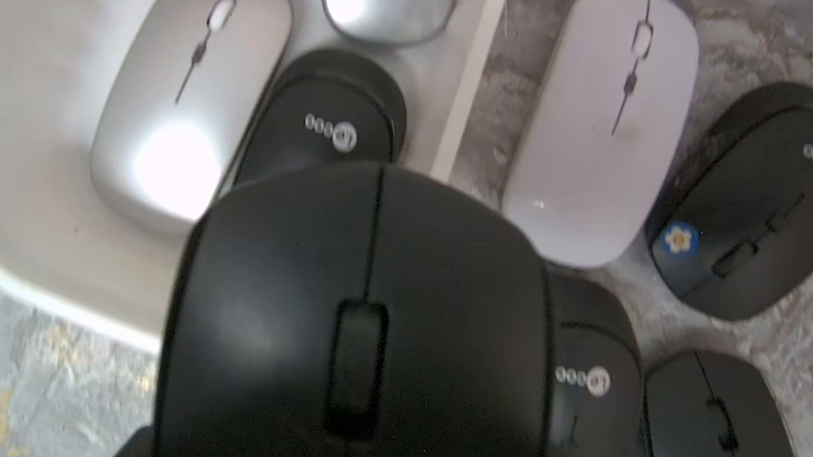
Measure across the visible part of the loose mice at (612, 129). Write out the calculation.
Real span ≈ 5.8 cm
Endpoints: (537, 102), (675, 153)
Span in the image = √((675 − 537)² + (153 − 102)²) = 147 px
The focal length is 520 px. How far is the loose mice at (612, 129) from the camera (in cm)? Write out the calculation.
Distance = focal length × real span / span in the image = 520 × 5.8 / 147 = 20.5 cm
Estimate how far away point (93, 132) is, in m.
0.232
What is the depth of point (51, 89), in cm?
20.6
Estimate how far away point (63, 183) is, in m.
0.218
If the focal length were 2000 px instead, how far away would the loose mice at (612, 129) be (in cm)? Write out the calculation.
Distance = focal length × real span / span in the image = 2000 × 5.8 / 147 = 78.9 cm
